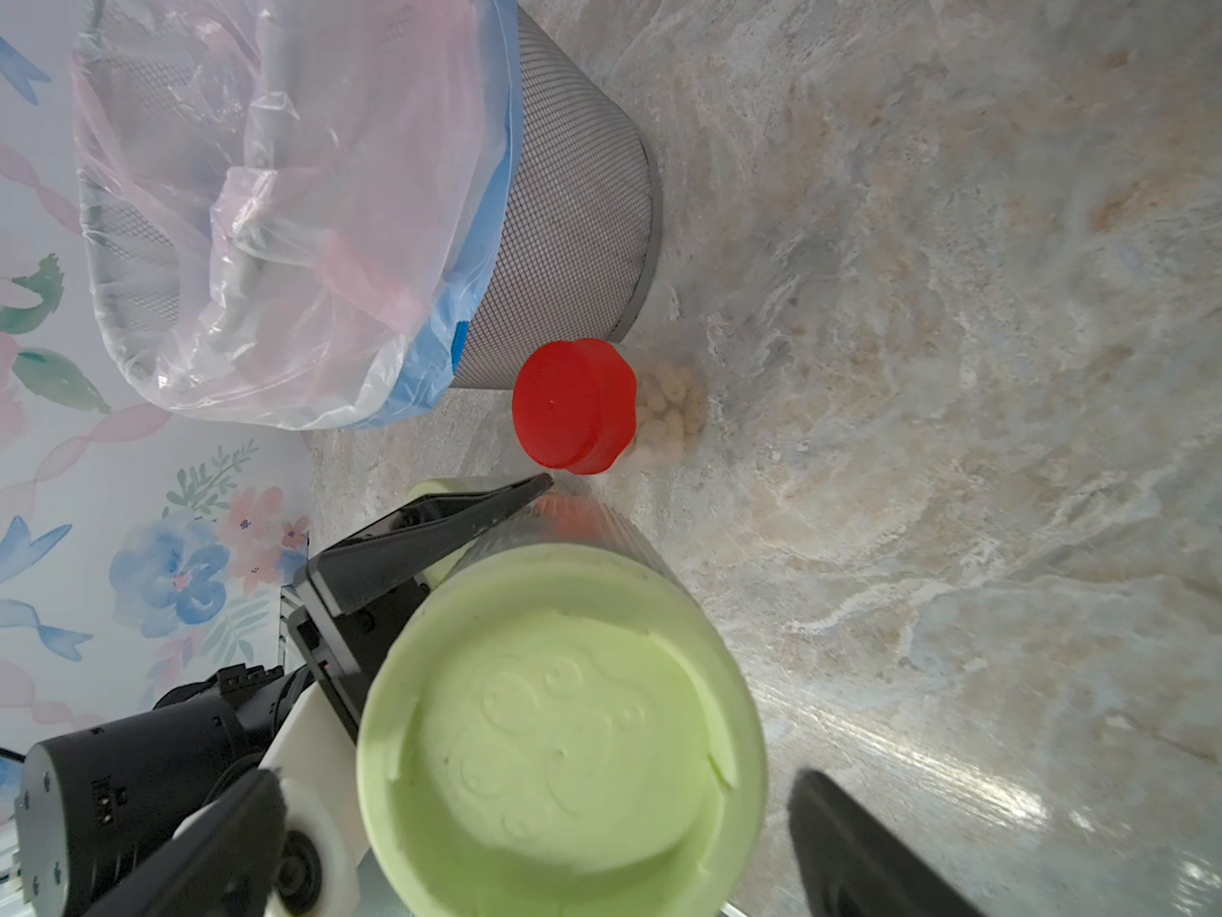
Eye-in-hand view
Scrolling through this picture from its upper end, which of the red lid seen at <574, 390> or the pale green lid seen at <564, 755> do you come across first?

the red lid

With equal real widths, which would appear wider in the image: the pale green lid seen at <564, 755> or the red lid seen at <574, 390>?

the pale green lid

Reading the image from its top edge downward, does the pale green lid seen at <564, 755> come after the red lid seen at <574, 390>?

yes

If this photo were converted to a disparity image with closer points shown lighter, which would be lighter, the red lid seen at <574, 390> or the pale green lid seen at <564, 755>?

the pale green lid

